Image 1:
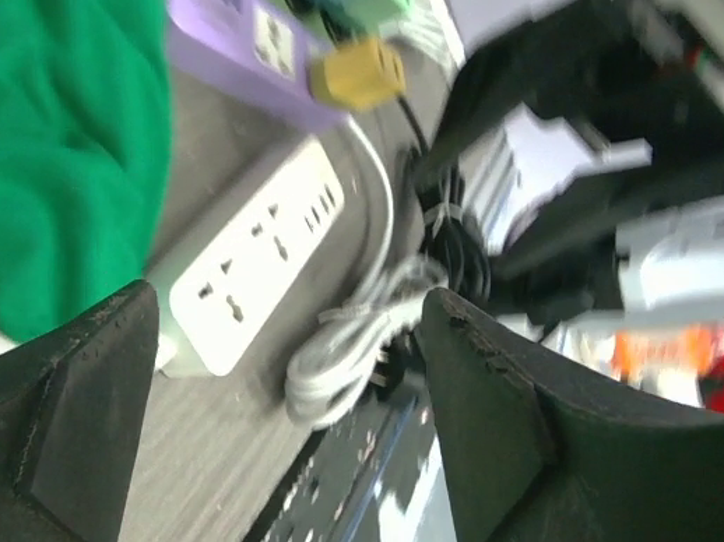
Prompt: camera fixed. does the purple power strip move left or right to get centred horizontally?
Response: right

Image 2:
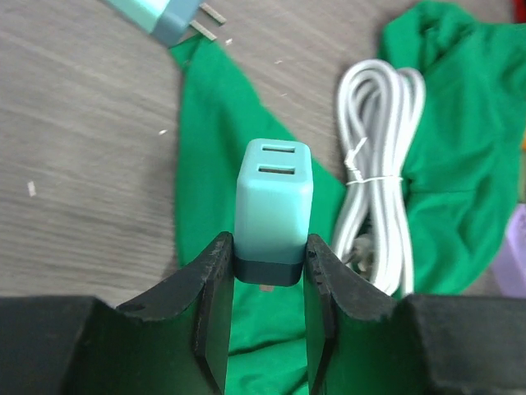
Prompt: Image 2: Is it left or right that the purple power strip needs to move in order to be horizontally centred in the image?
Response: left

